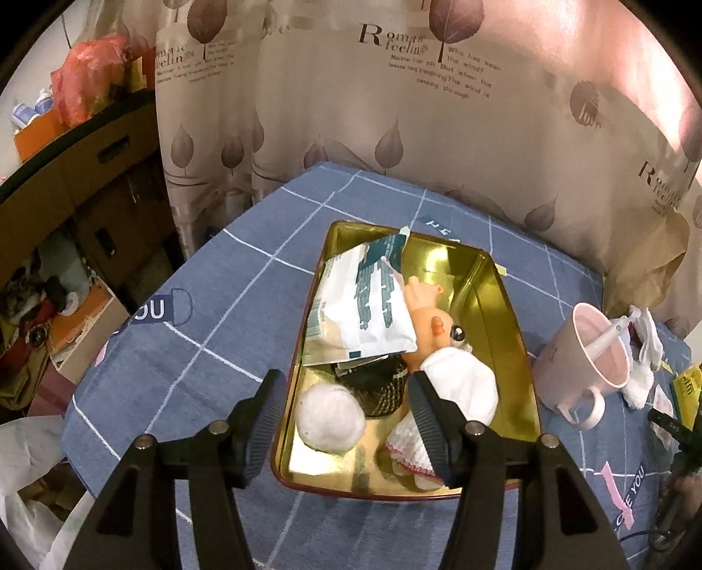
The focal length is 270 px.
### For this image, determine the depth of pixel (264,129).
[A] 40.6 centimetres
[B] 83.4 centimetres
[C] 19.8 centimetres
A

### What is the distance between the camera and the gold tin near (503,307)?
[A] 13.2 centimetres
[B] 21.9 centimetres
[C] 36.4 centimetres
B

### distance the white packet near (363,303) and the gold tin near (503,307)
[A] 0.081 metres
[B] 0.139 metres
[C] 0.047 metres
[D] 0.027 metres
B

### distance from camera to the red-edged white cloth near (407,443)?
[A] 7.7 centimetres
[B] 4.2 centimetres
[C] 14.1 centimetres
C

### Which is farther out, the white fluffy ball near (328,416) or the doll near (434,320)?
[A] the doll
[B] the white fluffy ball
A

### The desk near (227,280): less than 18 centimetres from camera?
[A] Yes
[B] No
B

